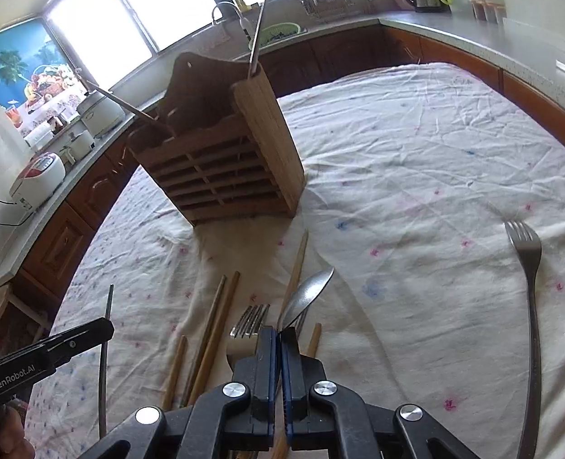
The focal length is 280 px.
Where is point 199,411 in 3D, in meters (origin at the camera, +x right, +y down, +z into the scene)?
(-0.023, 0.049, 0.062)

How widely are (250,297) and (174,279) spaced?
10.3 cm

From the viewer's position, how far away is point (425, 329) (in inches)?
6.09

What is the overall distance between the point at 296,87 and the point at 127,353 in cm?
137.1

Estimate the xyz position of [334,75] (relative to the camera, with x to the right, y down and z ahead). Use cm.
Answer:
(25.6, -76.6, 122.1)

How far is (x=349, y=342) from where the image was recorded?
6.68 inches

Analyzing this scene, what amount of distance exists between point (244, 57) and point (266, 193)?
4.054ft

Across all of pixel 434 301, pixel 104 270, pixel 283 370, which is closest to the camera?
pixel 283 370

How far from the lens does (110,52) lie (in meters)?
1.67

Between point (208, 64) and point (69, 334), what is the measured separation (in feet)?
0.87

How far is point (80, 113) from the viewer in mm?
1356

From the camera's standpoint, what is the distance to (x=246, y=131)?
21.5 centimetres

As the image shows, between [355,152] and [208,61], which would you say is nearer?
[208,61]

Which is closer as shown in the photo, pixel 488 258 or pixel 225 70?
pixel 488 258

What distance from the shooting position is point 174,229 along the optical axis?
34.8cm

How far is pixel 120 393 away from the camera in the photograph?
19.9 centimetres

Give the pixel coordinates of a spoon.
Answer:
(307,295)

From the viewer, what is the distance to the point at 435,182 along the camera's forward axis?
238mm
